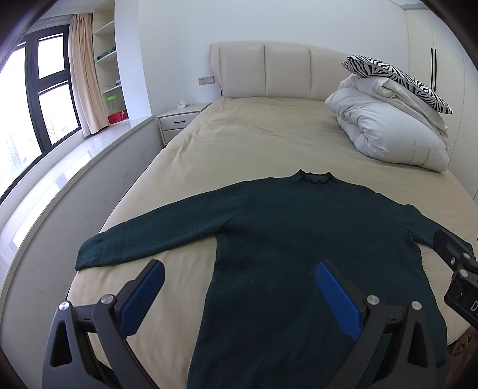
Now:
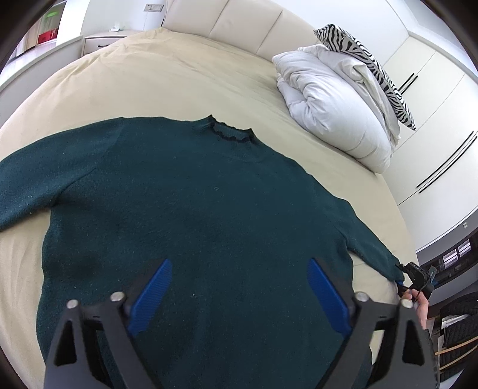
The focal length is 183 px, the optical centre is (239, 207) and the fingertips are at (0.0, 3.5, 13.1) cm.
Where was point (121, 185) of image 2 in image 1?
[261, 220]
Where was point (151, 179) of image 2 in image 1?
[278, 215]
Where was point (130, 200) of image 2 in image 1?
[268, 227]
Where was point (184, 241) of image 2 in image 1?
[302, 246]
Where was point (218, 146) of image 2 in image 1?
[311, 189]
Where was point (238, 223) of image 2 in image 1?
[332, 234]
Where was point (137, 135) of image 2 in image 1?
[259, 191]
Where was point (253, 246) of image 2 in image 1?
[343, 246]
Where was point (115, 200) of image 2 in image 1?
[259, 227]
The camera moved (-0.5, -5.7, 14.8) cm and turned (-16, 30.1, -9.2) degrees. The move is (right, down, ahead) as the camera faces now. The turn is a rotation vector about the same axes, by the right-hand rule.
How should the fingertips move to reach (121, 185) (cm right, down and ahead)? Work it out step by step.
Same point in image 1: (261, 220)
Lens distortion: too large to triangulate
Depth by eye: about 17.4 cm
Right of the camera: about -13.2 cm
Down from the camera: about -2.4 cm
From the fingertips = (right, down, depth) - fingertips = (-13.2, -2.4, 17.4) - (0.0, 3.5, 13.1) = (-13.2, -5.9, 4.3) cm
Is that point where the fingertips would close? no
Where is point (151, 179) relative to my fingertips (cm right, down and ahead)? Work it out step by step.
Same point in image 1: (278, 215)
Lens distortion: too large to triangulate
Depth by eye: about 19.9 cm
Right of the camera: about -10.4 cm
Down from the camera: about -3.3 cm
From the fingertips = (right, down, depth) - fingertips = (-10.4, -3.3, 19.9) - (0.0, 3.5, 13.1) = (-10.4, -6.8, 6.8) cm
Is that point where the fingertips would close? no
